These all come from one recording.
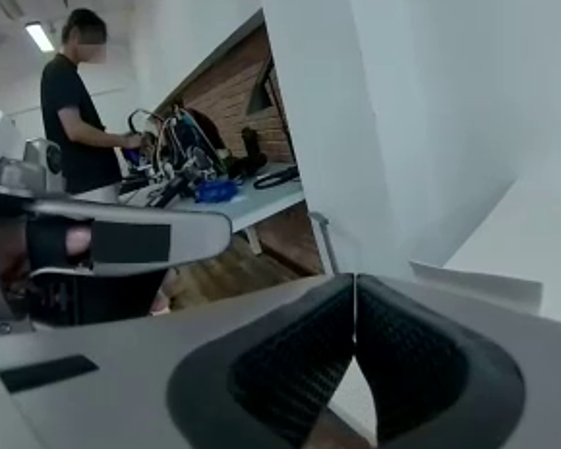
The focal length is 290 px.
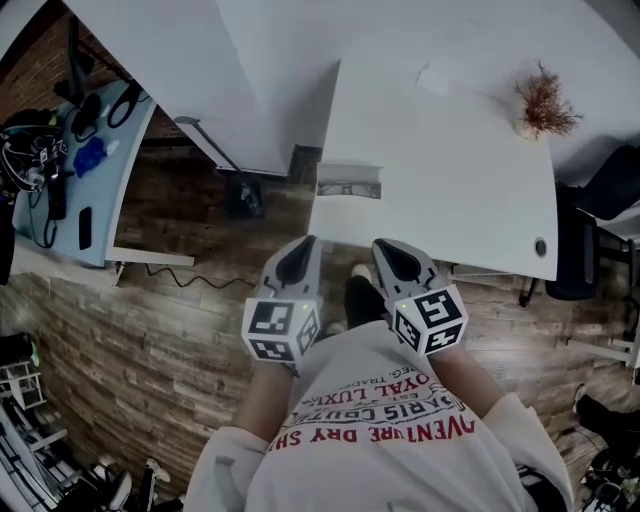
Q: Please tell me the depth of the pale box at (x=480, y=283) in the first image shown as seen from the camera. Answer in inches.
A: ~11.1 inches.
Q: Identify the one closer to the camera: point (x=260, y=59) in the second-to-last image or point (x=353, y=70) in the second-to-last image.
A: Point (x=353, y=70) in the second-to-last image.
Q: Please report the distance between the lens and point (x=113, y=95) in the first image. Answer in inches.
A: ~182.6 inches.
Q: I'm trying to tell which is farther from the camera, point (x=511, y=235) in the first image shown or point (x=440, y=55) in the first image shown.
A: Point (x=440, y=55) in the first image shown.
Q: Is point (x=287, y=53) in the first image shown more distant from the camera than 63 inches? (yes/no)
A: No.
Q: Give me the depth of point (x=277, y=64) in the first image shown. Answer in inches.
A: ~33.0 inches.
